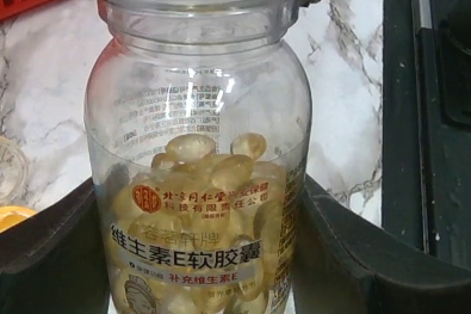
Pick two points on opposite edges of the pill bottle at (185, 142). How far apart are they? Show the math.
Actual span ≈ 4.6 cm
Opposite edges: (88, 142), (308, 142)
Apparent span = 308 - 88 = 220 px
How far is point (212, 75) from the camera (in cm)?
8.3
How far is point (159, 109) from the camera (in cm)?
8.6
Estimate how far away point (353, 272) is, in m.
0.072
